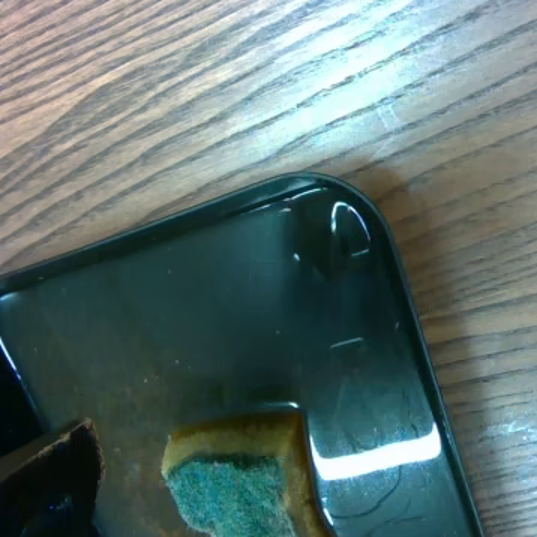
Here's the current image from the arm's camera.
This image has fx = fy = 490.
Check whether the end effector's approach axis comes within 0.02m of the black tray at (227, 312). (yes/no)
no
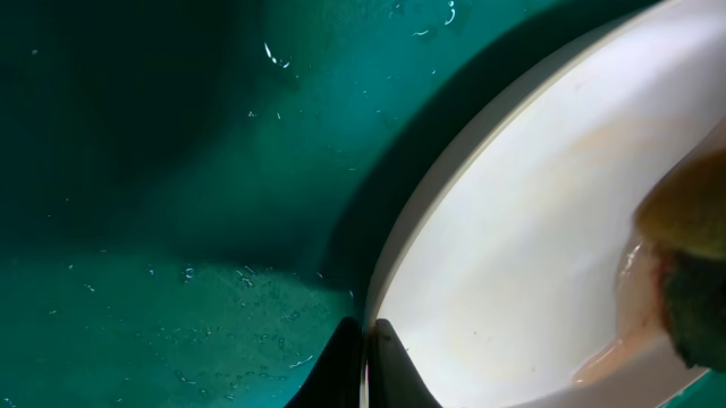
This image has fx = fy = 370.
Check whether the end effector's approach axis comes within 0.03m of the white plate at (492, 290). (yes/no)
no
